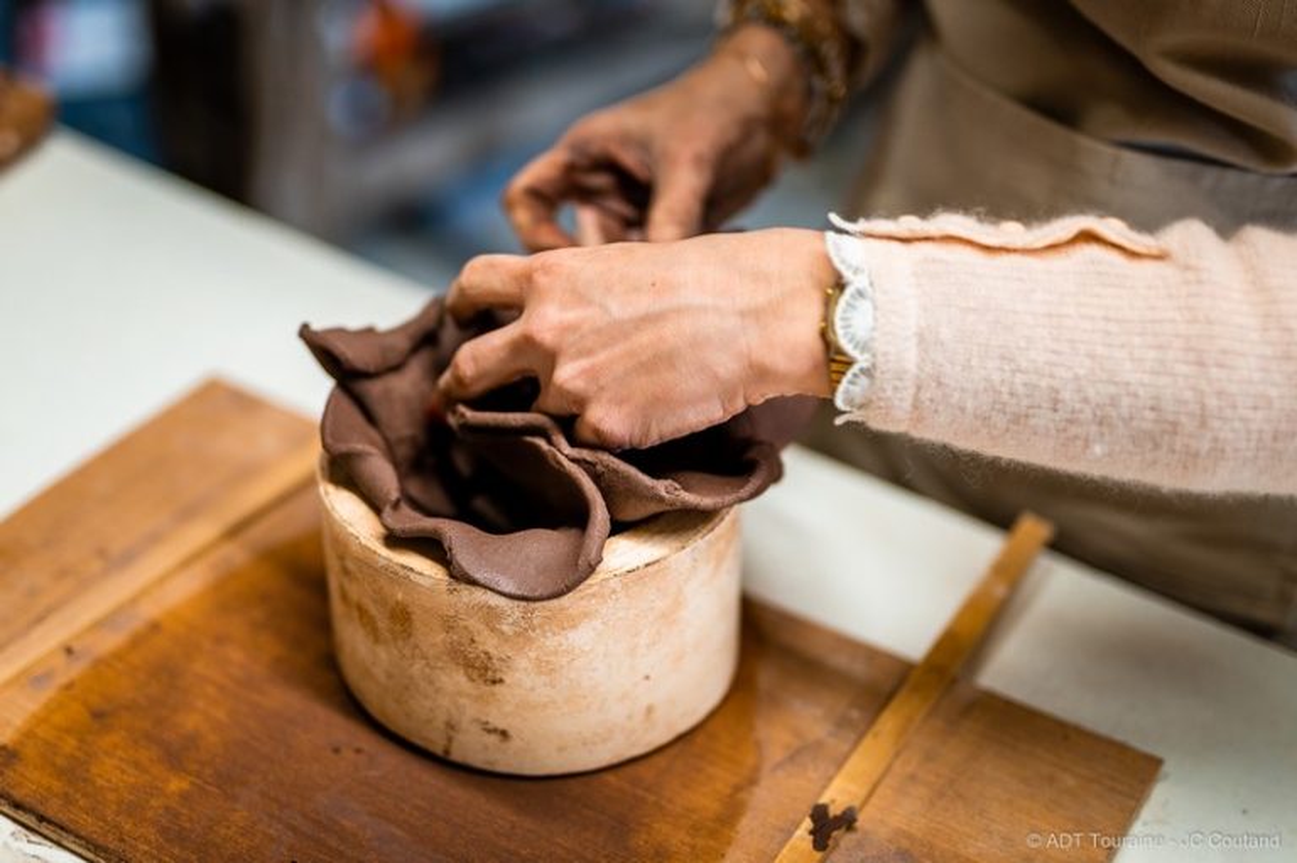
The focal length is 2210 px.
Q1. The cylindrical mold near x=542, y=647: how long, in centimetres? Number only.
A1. 16.0

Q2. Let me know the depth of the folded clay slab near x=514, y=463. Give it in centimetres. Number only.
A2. 89.0

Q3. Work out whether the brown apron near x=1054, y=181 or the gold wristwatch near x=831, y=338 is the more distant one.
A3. brown apron

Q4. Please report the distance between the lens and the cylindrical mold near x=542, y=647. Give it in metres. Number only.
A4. 0.863

